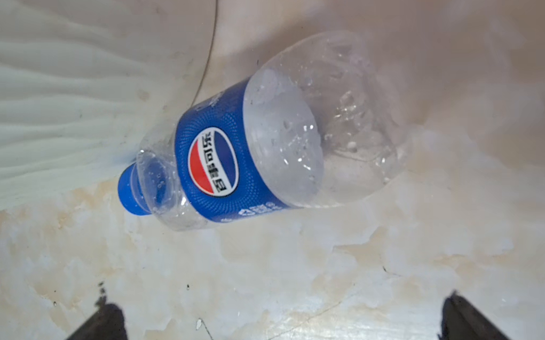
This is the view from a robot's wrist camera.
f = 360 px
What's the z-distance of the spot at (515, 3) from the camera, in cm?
13.7

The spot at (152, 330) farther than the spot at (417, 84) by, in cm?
9.7

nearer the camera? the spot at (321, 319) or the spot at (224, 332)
spot at (321, 319)

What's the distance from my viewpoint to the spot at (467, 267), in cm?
16.1

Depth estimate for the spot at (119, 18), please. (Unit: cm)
14.5

